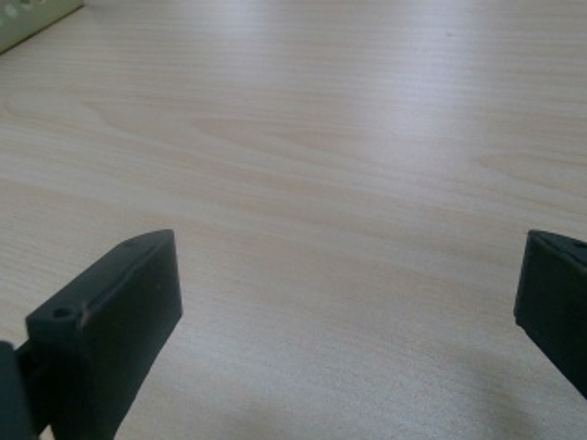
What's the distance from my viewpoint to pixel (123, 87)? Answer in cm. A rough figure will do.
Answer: 26 centimetres
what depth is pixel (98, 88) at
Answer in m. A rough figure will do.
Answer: 0.26 metres
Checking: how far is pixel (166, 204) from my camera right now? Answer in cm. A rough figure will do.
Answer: 18 centimetres
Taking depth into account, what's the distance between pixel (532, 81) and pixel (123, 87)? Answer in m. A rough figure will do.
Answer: 0.24 metres
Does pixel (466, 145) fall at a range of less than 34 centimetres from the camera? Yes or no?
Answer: yes
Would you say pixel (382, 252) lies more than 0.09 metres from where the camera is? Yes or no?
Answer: yes
